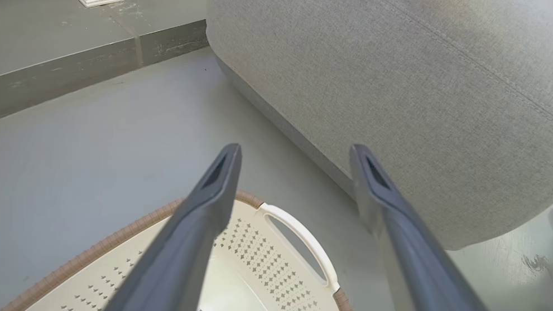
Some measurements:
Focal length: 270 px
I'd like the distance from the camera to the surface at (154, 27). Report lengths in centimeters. Roughly 52.7 cm.
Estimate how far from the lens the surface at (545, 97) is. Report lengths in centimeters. Around 23.8 cm.
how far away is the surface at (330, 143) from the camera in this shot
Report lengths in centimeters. Roughly 38.8 cm from the viewpoint.
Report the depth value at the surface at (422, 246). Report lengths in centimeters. It's 7.1 cm away.
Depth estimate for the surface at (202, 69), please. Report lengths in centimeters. The camera is 60.0 cm from the surface at (202, 69).
